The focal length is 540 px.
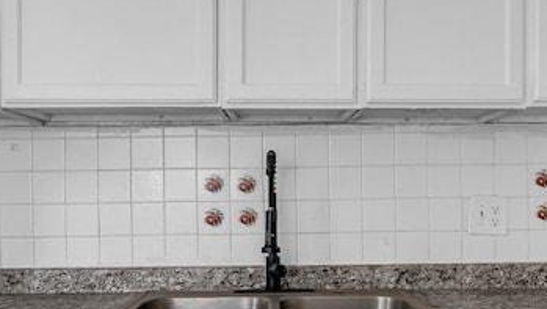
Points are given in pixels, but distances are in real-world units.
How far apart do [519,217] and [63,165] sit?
1.51 m

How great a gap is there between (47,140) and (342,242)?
102cm

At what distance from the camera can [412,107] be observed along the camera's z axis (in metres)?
1.49

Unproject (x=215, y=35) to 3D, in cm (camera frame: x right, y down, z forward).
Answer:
(-15, -31, 147)

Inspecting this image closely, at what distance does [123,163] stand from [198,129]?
27cm

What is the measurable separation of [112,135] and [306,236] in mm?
716

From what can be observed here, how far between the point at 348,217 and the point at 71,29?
0.99 metres

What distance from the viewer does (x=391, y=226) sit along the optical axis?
1.75 m

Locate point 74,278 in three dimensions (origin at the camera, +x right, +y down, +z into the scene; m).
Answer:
(-0.64, 0.40, 1.70)

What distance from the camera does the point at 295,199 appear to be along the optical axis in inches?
69.4

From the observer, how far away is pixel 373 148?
1775 millimetres

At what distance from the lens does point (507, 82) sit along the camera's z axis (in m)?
1.47

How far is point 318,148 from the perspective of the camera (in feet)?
5.83

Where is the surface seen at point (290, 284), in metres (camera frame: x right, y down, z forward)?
(0.06, 0.42, 1.71)

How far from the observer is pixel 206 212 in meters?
1.75

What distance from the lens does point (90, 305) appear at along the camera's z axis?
1.51 meters

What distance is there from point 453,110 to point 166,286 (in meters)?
1.04

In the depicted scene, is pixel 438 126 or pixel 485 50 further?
pixel 438 126

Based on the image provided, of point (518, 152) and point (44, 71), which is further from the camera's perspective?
point (518, 152)

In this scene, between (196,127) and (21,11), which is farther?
(196,127)

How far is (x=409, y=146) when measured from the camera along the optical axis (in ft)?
5.83
